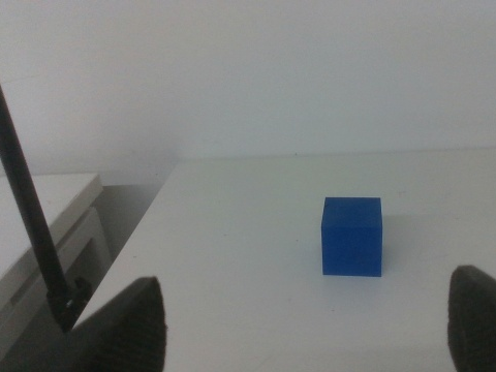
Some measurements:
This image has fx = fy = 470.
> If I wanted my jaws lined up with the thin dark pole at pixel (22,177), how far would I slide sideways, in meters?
From here, 0.245 m to the left.
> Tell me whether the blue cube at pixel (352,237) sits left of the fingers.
no
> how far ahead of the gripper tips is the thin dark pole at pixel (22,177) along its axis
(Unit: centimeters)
It's 29.1 cm.
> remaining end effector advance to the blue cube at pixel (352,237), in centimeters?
Estimated 24.8 cm.
